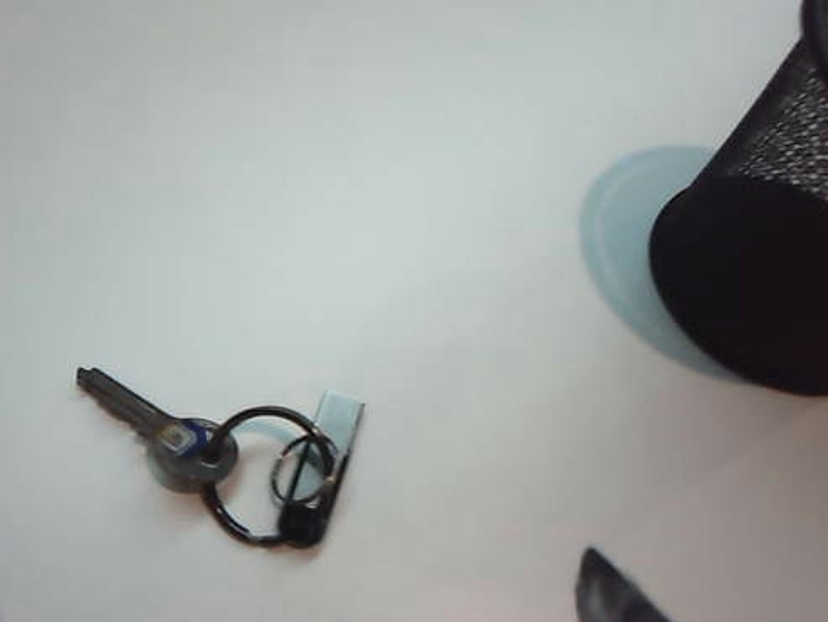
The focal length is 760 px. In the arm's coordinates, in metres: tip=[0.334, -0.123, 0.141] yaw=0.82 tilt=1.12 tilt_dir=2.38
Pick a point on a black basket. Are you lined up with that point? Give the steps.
Black basket: pixel (780, 229)
Where the gripper would land if it went straight down: below the image
Gap right in the image ≈ 0.125 m
Gap up in the image ≈ 0.107 m
Image right, in the arm's axes = (cos(yaw), sin(yaw)) = (cos(0.82), sin(0.82)) = (0.682, 0.731)
Image up, in the arm's axes = (-sin(yaw), cos(yaw)) = (-0.731, 0.682)
Move = gap right × image right + gap up × image up = 0.125 × (0.682, 0.731) + 0.107 × (-0.731, 0.682) = (0.007, 0.164) m
Target = tip + move = (0.334, -0.123) + (0.007, 0.164) = (0.341, 0.041) m
Length of the move = √(0.007² + 0.164²) = 0.164 m
Lined up (within 0.02 m)? 0.164 ≥ 0.02, so no
